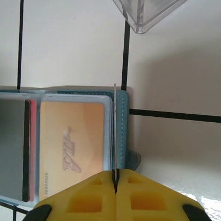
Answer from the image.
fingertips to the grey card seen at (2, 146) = 13.2 centimeters
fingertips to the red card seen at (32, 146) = 10.1 centimeters
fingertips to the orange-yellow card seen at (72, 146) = 6.9 centimeters
